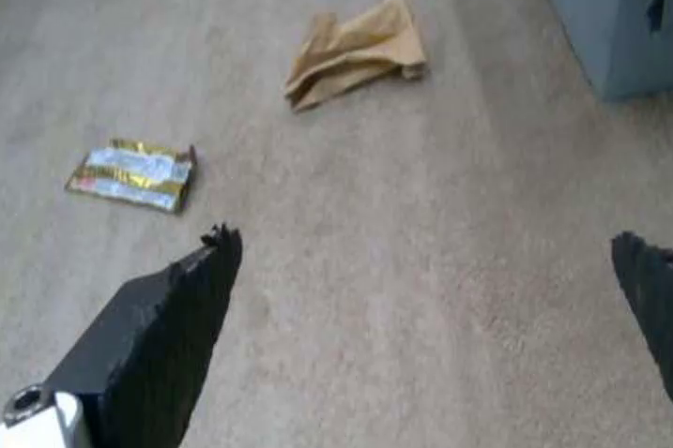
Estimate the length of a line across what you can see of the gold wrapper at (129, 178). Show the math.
Real span ~ 7.7 cm
Edge pixels: (124, 202), (138, 141)
Span in the image = sqrt((138 - 124)**2 + (202 - 141)**2) = 63 px
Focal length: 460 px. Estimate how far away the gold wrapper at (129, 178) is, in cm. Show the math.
Distance from the camera = focal length * real span / span in the image = 460 * 7.7 / 63 = 56.2 cm
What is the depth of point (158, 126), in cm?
64.7
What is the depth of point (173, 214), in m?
0.552
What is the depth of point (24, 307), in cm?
52.3
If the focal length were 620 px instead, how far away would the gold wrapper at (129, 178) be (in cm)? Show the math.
Distance from the camera = focal length * real span / span in the image = 620 * 7.7 / 63 = 75.8 cm
